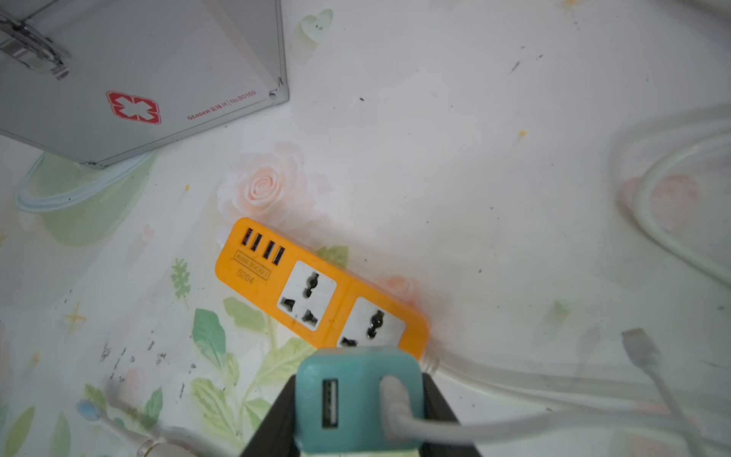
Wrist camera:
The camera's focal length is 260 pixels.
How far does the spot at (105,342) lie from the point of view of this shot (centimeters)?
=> 25 centimeters
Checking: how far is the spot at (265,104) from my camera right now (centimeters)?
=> 25 centimeters
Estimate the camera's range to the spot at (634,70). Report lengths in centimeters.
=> 17 centimeters
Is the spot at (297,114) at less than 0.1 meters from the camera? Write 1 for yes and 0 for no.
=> 0
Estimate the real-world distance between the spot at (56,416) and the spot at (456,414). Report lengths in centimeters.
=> 38 centimeters
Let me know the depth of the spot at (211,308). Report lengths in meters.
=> 0.23 meters
